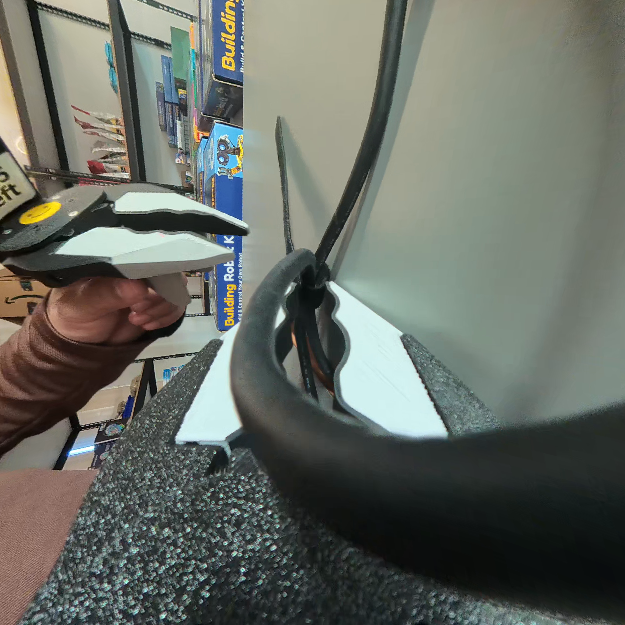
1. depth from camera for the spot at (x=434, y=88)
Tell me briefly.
The distance between the lens and the spot at (x=434, y=88) is 88 mm.
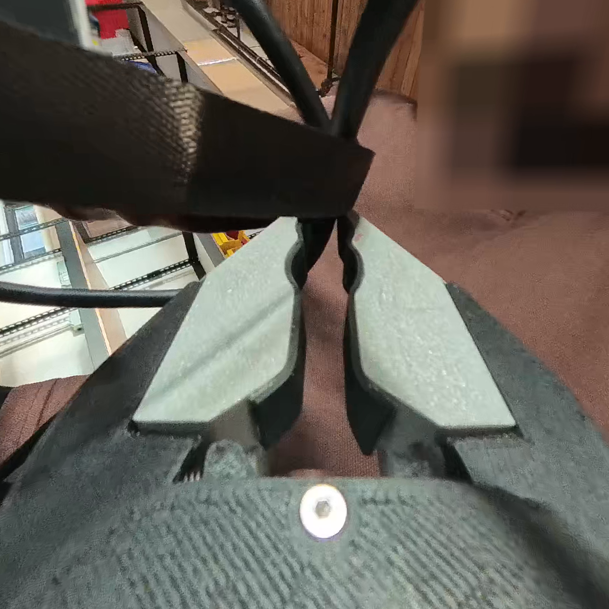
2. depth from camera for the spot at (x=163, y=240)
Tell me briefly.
The distance between the lens and the spot at (x=163, y=240) is 2534 mm.
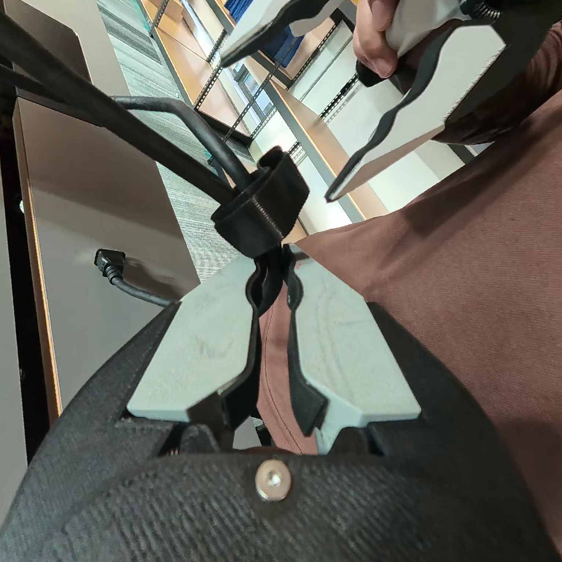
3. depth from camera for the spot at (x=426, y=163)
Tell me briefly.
The distance between the lens and the spot at (x=426, y=163) is 1657 mm.
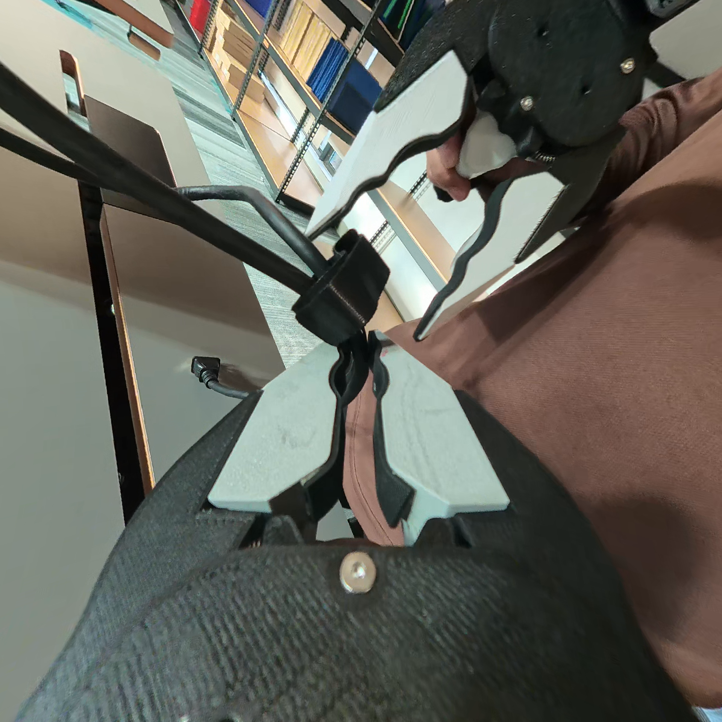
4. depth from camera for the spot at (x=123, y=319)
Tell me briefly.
The distance between the lens and the spot at (x=123, y=319) is 291 mm.
